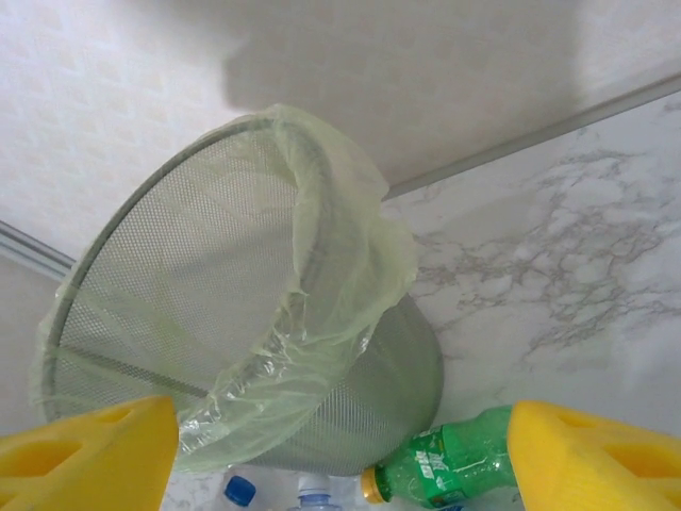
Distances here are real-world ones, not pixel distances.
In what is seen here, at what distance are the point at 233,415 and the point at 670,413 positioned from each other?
1.135ft

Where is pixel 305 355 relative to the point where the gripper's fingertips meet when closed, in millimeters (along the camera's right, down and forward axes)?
(-18, 12, 117)

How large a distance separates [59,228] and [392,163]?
1.964 feet

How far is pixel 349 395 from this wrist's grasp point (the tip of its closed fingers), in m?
0.213

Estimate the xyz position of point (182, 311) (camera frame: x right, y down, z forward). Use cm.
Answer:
(-16.4, 5.4, 43.4)

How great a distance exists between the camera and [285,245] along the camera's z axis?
1.518 ft

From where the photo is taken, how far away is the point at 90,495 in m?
0.064

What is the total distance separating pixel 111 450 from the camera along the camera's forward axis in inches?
2.71

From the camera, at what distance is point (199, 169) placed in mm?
385

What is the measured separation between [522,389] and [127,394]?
35.6 centimetres

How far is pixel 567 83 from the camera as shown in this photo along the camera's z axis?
0.509 metres

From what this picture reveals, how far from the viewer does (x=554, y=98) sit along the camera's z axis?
20.73 inches

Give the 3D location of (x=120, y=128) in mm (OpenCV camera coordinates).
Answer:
(-296, -176, 560)

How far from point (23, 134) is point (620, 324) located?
0.756 meters

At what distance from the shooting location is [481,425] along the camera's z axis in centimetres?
35.0

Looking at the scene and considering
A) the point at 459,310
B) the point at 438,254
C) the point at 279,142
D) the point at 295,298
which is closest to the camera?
the point at 295,298

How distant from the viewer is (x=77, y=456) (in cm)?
6.6

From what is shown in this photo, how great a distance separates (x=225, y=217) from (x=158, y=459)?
1.167 ft

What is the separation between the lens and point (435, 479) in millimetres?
345

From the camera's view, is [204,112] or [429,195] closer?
[204,112]

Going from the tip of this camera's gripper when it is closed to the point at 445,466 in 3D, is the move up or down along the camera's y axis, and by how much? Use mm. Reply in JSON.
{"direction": "down", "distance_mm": 135}

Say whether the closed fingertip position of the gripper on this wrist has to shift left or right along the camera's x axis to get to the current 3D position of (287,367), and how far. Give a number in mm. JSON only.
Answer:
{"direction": "left", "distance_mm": 26}

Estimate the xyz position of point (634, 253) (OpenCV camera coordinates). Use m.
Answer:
(0.290, -0.005, 0.408)

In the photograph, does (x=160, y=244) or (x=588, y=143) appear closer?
(x=160, y=244)

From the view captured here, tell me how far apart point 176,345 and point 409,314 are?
0.234 metres

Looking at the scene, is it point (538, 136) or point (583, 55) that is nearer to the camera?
point (583, 55)

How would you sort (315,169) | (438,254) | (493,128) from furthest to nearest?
1. (493,128)
2. (438,254)
3. (315,169)
